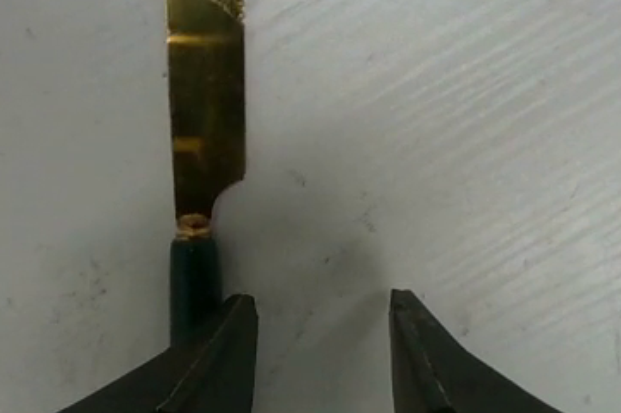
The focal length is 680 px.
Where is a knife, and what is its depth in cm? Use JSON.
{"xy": [205, 61], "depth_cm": 14.4}
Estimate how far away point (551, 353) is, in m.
0.162
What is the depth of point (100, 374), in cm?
15.9
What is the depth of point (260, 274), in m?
0.155
